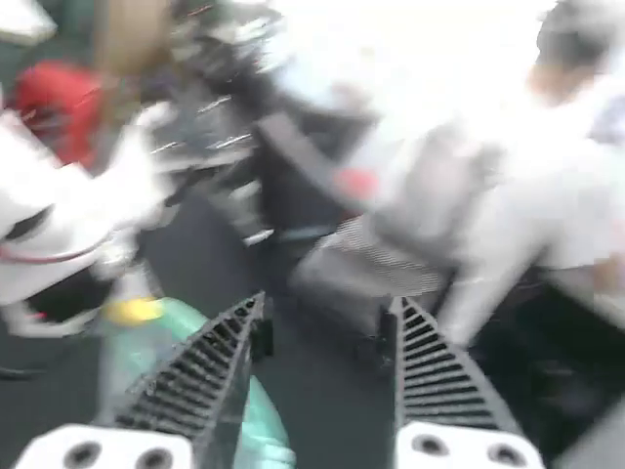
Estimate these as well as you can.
depth of the surface at (120,410) = 8 centimeters
the surface at (156,252) distance from lens = 65 centimeters
the surface at (199,405)-to-surface at (354,403) depth gap = 45 centimeters
the surface at (331,412) camera range = 51 centimeters
the surface at (168,393) camera distance = 9 centimeters
sensor-to-surface at (299,397) distance = 51 centimeters
